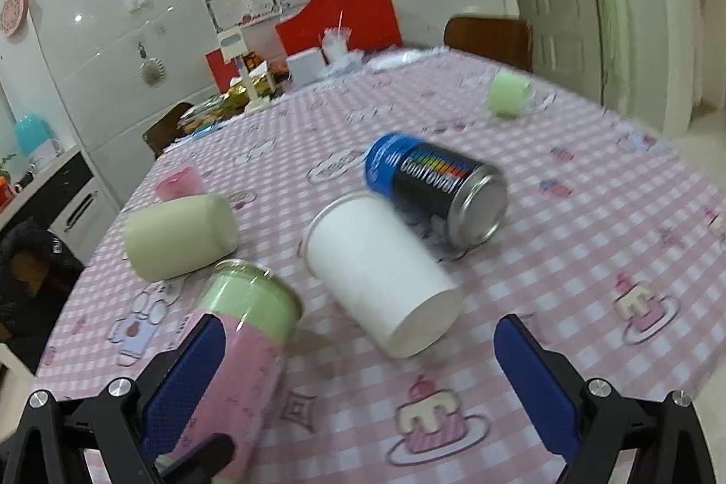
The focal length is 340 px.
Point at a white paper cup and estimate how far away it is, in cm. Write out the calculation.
Position in the image: (358, 245)
Edge pixels: (323, 209), (441, 336)
Span in the image = √((441 - 323)² + (336 - 209)²) = 173 px
Actual span ≈ 10.5 cm
Depth = focal length × actual span / span in the image = 340 × 10.5 / 173 = 20.6 cm
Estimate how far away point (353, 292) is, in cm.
18.3
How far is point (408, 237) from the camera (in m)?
0.196
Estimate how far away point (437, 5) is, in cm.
118.2
